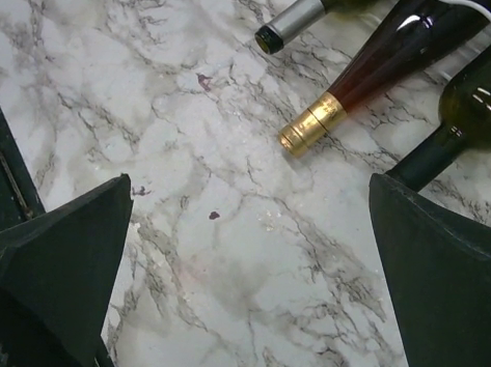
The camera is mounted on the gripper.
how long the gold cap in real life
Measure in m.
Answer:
0.06 m
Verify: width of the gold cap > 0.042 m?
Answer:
No
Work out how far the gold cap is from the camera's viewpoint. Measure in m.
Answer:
0.36 m
